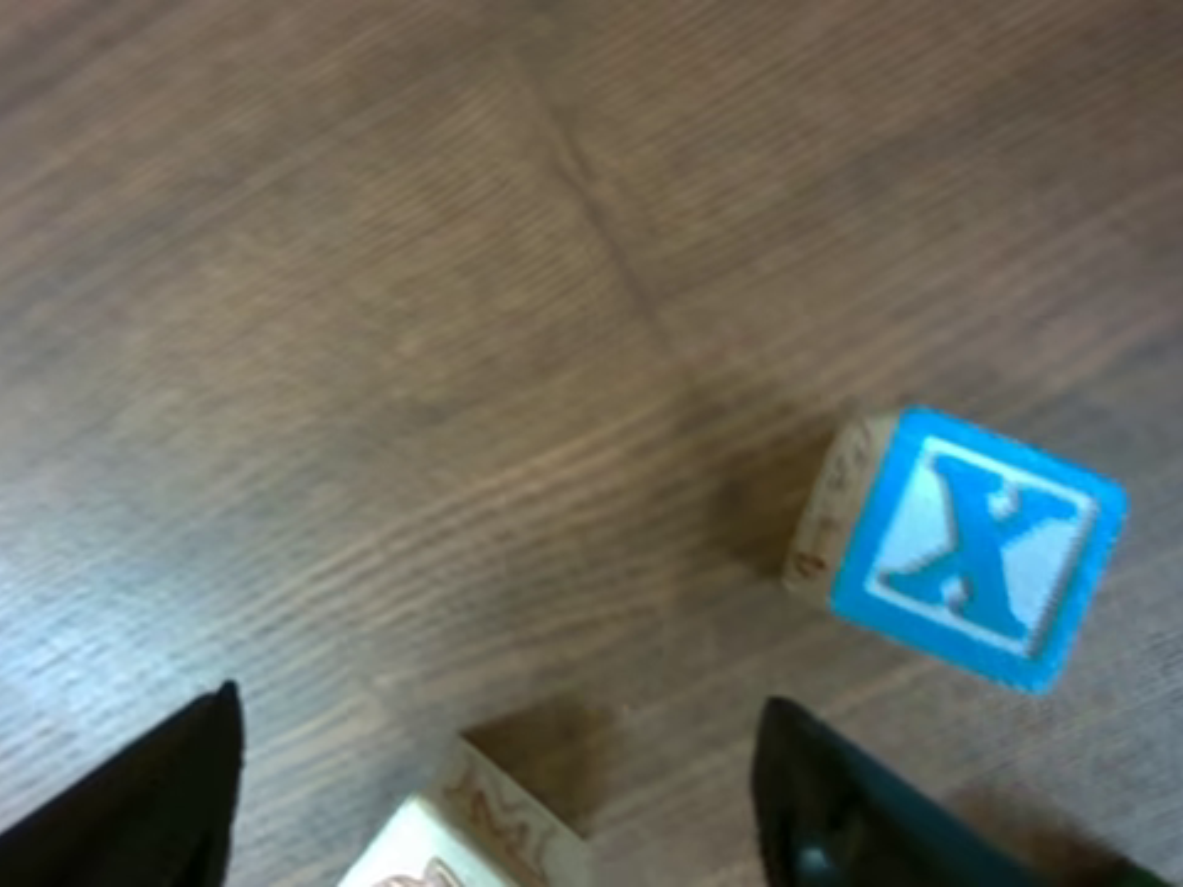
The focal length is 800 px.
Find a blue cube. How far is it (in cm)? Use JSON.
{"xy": [957, 533], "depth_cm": 10.4}
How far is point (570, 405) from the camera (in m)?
0.14
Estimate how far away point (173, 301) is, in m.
0.16
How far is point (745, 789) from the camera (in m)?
0.14
